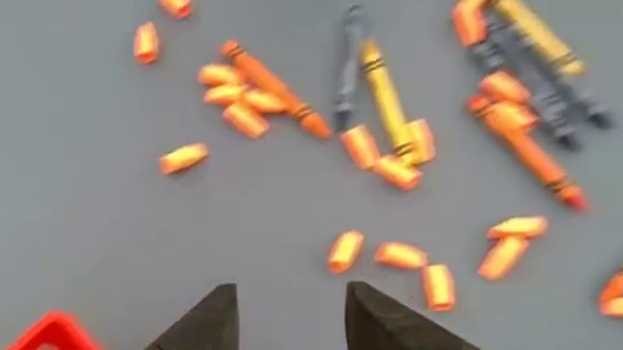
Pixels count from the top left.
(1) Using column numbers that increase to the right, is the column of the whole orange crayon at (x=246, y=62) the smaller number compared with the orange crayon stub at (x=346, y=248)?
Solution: yes
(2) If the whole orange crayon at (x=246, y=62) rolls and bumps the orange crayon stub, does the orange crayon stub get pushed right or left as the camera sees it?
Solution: right
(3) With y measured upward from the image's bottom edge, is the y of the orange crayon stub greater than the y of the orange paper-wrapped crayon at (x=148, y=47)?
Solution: no
